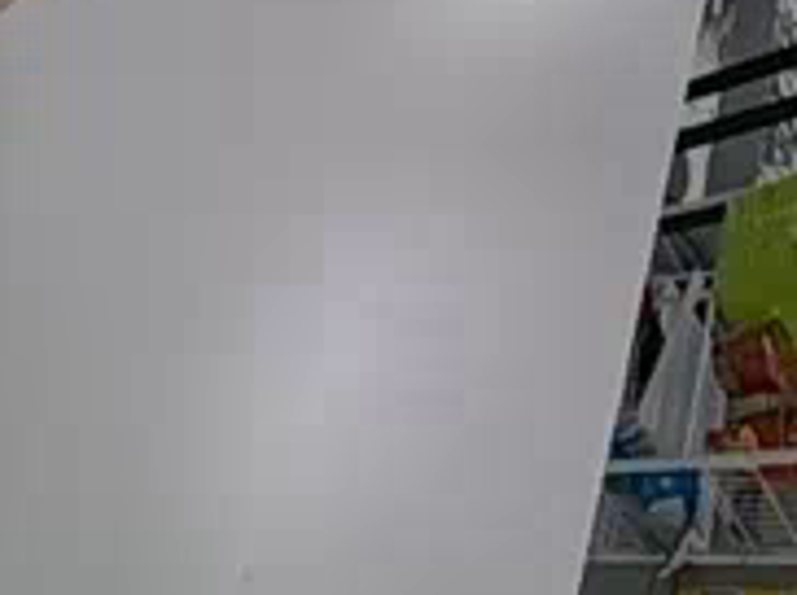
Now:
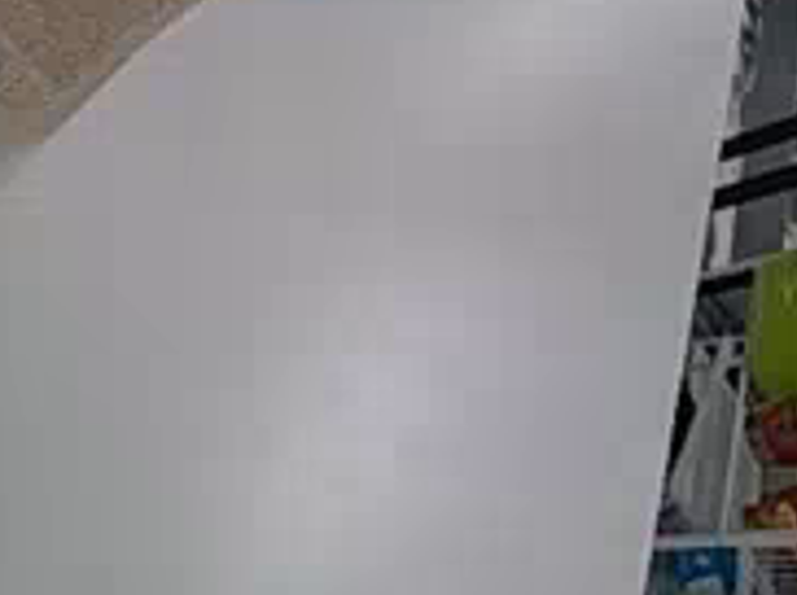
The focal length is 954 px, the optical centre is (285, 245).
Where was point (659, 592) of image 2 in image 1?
[622, 514]
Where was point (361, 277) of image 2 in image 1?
[335, 152]
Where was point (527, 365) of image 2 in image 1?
[497, 249]
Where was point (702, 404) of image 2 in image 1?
[670, 336]
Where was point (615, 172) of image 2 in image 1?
[587, 74]
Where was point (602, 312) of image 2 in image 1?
[570, 206]
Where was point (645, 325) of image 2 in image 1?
[613, 222]
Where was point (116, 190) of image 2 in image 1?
[95, 48]
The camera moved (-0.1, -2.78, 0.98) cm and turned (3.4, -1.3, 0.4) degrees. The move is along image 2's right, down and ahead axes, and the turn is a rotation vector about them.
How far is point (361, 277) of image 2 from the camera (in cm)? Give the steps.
Match in image 1: (335, 152)
Lens distortion: small
Without the rotation = (335, 152) rotated by (-3.4, 1.3, -0.4) degrees = (356, 208)
Shift in y = 208 - 277 = -69 px
Pixels from centre = 208 - 245 = -37 px
Depth = (focal length * move down - pixels from centre * move ahead) / shift = (954 * (-2.78) - (-37) * 0.98) / (-69) = (-2652.12 - (-36.26)) / (-69) = -2615.86 / (-69) = 37.9 cm
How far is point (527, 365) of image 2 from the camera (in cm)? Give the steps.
Match in image 1: (497, 249)
Lens distortion: small
Without the rotation = (497, 249) rotated by (-3.4, 1.3, -0.4) degrees = (521, 304)
Shift in y = 304 - 365 = -61 px
Pixels from centre = 304 - 245 = 59 px
Depth = (focal length * move down - pixels from centre * move ahead) / shift = (954 * (-2.78) - 59 * 0.98) / (-61) = (-2652.12 - 57.82) / (-61) = -2709.94 / (-61) = 44.4 cm
